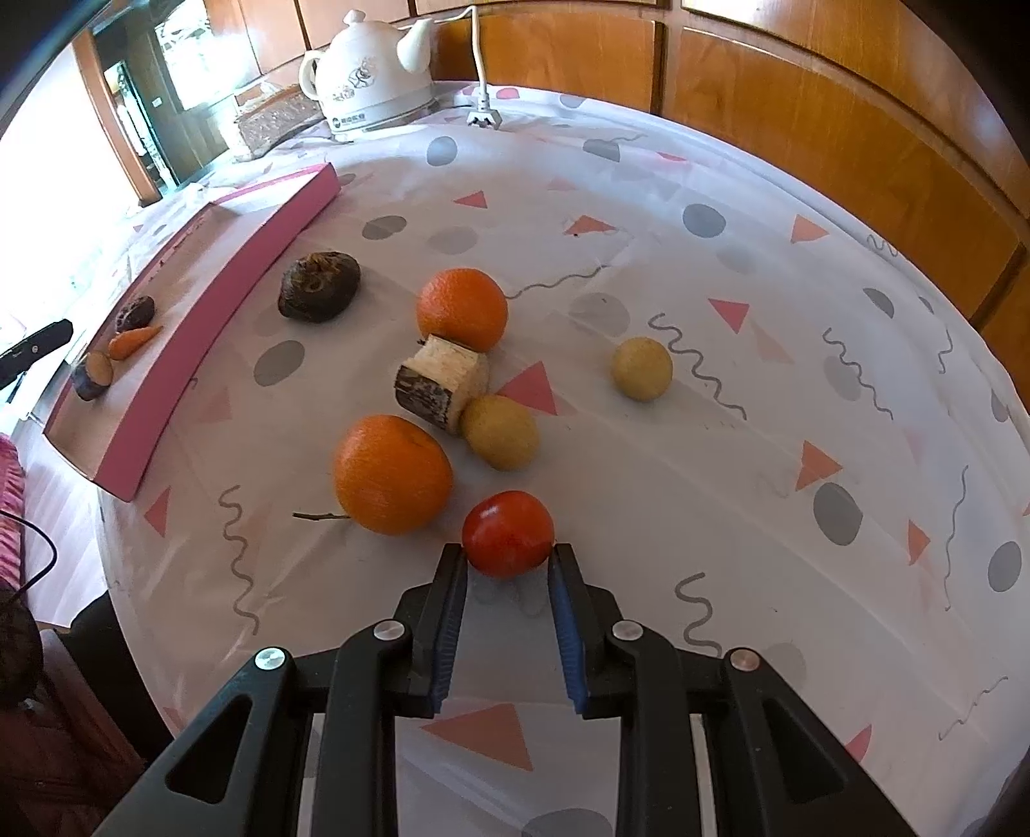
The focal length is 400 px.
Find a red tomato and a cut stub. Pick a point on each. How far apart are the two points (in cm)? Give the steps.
Red tomato: pixel (509, 533), depth ≈ 11.3 cm
Cut stub: pixel (434, 385), depth ≈ 13.3 cm
Gap in the image plane ≈ 5.3 cm
Depth gap = 13.3 - 11.3 = 2.0 cm
Total distance = sqrt(gap in the image plane^2 + depth gap^2) = sqrt(5.3^2 + 2.0^2) = 5.7 cm
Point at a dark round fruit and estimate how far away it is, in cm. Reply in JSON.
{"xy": [320, 283], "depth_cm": 17.4}
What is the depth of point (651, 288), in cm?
19.0
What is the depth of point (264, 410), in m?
0.164
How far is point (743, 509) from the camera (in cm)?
13.4
